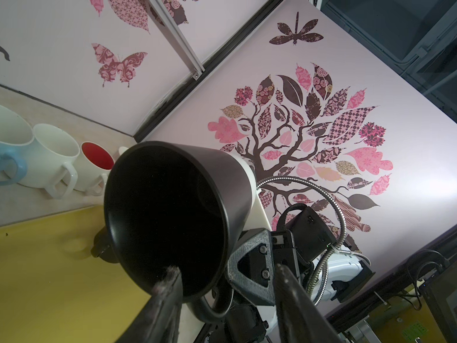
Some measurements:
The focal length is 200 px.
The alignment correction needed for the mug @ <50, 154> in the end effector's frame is 12.4 inches left and 2.0 inches down.
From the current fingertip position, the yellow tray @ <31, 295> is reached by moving 10.7 inches left, 7.2 inches down and 4.2 inches forward.
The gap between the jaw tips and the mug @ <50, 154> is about 16.3 inches.
